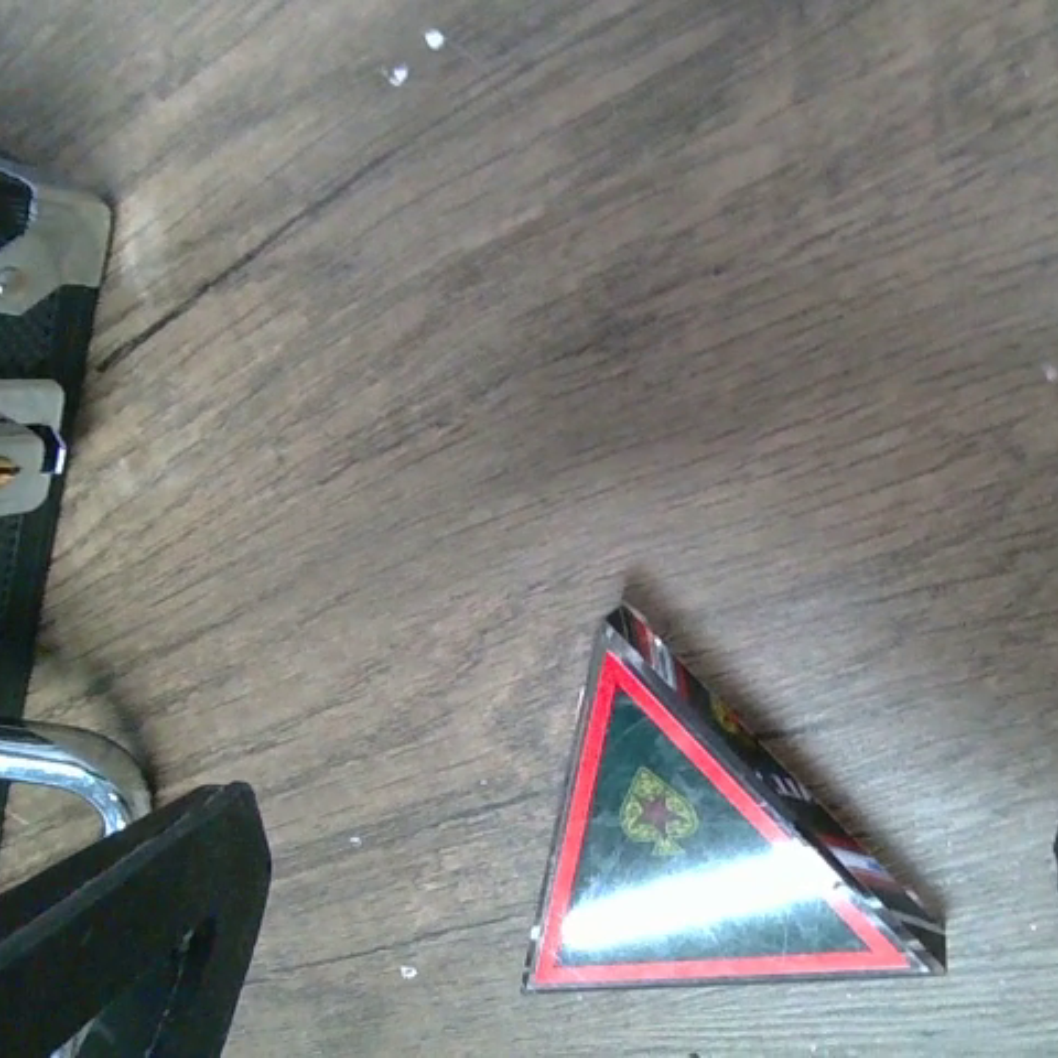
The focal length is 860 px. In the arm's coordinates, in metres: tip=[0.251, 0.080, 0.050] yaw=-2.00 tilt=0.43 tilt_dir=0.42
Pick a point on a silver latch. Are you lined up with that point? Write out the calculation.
Silver latch: at (5, 452)
Where the gripper would land: (725, 743)
Error right in the image ≈ -0.120 m
Error up in the image ≈ 0.039 m
Image right, in the arm's axes = (cos(yaw), sin(yaw)) = (cos(-2.00), sin(-2.00)) = (-0.416, -0.909)
Image up, in the arm's axes = (-sin(yaw), cos(yaw)) = (0.909, -0.416)
Move = error right × image right + error up × image up = -0.120 × (-0.416, -0.909) + 0.039 × (0.909, -0.416) = (0.085, 0.093) m
Target = tip + move = (0.251, 0.080) + (0.085, 0.093) = (0.336, 0.173) m
Distance to move = √(0.085² + 0.093²) = 0.126 m
Lined up (within 0.02 m)? 0.126 ≥ 0.02, so no
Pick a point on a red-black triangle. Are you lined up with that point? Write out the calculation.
Red-black triangle: at (710, 891)
Where the gripper would land: (725, 743)
Error right in the image ≈ -0.002 m
Error up in the image ≈ -0.023 m
Image right, in the arm's axes = (cos(yaw), sin(yaw)) = (cos(-2.00), sin(-2.00)) = (-0.416, -0.909)
Image up, in the arm's axes = (-sin(yaw), cos(yaw)) = (0.909, -0.416)
Move = error right × image right + error up × image up = -0.002 × (-0.416, -0.909) + (-0.023) × (0.909, -0.416) = (-0.020, 0.011) m
Target = tip + move = (0.251, 0.080) + (-0.020, 0.011) = (0.231, 0.091) m
Distance to move = √((-0.020)² + 0.011²) = 0.023 m
Lined up (within 0.02 m)? 0.023 ≥ 0.02, so no
